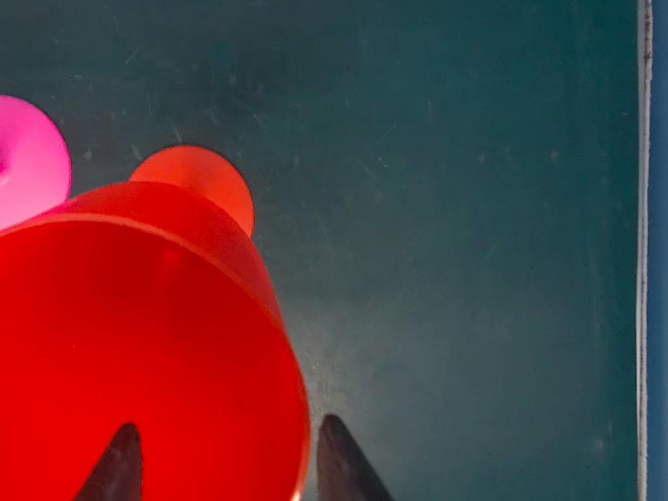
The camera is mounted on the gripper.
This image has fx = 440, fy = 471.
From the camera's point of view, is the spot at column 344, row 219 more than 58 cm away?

Nope

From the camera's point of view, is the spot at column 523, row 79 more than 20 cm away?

Yep

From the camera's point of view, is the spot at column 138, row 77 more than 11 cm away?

Yep

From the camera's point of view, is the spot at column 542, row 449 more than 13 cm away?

Yep

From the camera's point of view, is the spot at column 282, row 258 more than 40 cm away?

Nope

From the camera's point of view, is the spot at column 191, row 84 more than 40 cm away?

Nope

